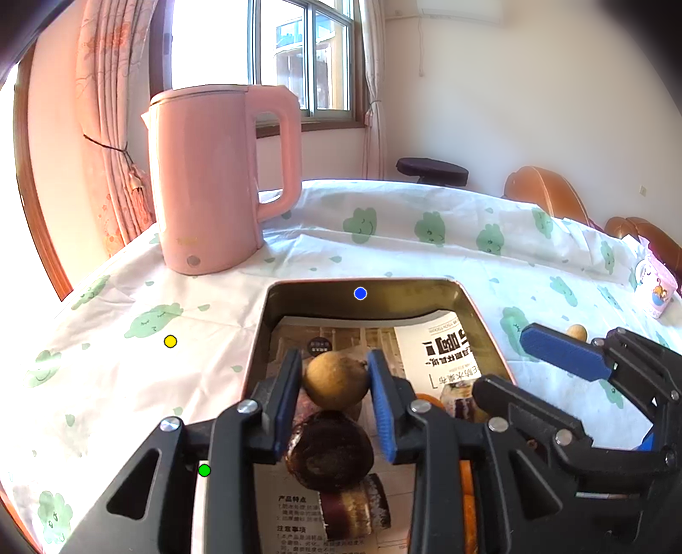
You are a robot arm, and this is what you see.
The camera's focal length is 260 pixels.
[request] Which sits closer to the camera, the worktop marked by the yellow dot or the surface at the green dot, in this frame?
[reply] the surface at the green dot
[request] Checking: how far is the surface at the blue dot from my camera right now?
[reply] 20.0 centimetres
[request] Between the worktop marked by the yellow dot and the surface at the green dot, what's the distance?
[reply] 11.7 centimetres
